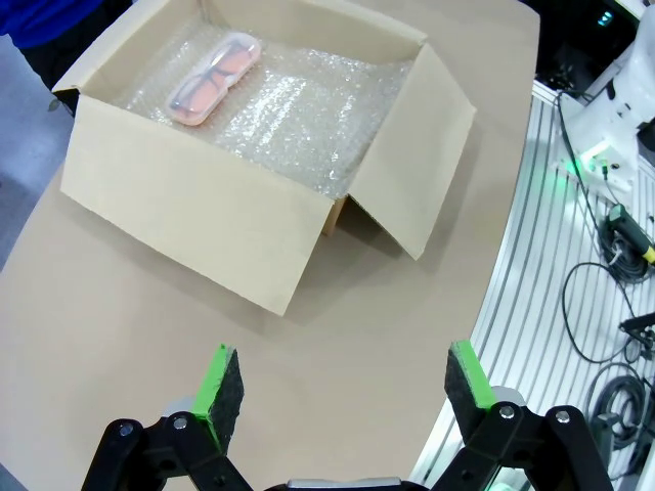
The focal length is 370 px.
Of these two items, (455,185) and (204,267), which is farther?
(455,185)

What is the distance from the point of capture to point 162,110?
44.3 cm

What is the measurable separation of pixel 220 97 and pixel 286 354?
33.3cm

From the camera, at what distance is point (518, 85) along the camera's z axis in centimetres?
53.4

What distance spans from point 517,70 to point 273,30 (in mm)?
423

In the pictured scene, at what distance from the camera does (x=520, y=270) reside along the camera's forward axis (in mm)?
596

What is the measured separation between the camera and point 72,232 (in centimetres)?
40.0

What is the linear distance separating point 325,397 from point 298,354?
0.183 ft

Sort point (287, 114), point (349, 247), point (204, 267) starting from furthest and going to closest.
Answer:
point (287, 114) > point (349, 247) > point (204, 267)

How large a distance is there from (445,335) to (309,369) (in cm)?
16.1

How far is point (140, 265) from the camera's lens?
15.68 inches

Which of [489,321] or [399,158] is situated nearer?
[399,158]

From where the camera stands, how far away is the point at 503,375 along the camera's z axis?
1.766 ft

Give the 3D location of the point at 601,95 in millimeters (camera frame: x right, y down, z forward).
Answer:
(564, -320, 565)

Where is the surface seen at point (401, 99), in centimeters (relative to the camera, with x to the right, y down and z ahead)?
(7.9, -16.1, 36.7)

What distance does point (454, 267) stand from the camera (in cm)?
43.1

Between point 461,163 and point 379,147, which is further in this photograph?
point 461,163

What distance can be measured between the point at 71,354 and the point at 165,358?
0.129 metres

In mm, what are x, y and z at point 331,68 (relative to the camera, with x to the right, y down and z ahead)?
(6, -258, 480)

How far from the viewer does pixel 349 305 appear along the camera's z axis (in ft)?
1.338

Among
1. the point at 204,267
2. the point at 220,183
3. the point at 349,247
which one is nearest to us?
the point at 220,183

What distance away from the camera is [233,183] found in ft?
1.123

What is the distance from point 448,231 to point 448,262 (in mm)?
39
